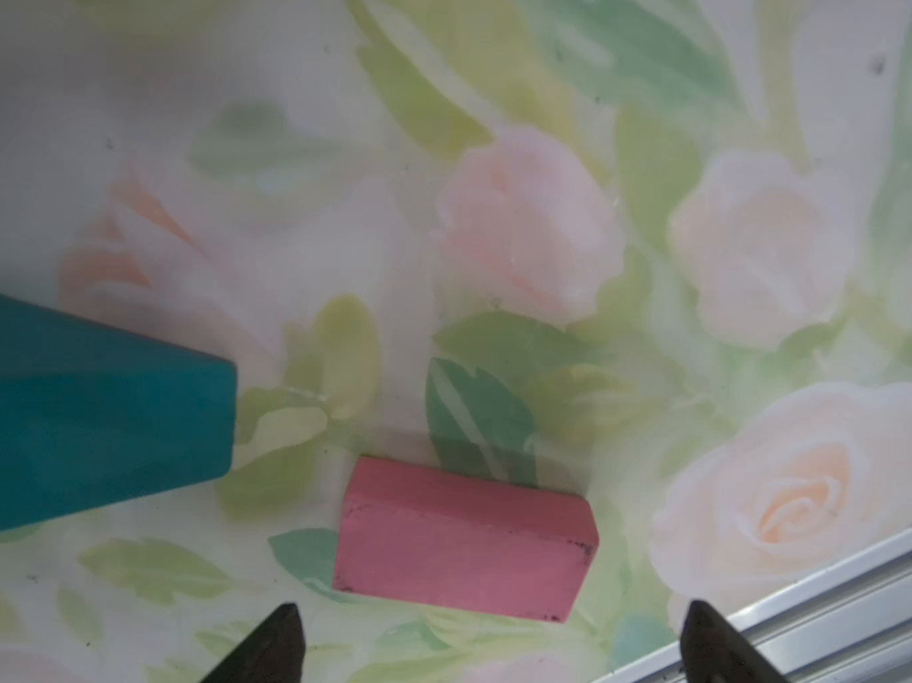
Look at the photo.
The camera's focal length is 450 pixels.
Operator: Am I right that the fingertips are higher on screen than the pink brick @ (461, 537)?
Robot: no
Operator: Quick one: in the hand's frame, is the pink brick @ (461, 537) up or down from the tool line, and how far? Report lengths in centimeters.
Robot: 1 up
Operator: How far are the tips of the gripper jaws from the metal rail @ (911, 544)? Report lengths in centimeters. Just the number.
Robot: 13
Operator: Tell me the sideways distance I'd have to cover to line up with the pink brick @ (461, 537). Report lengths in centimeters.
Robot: 1 to the left
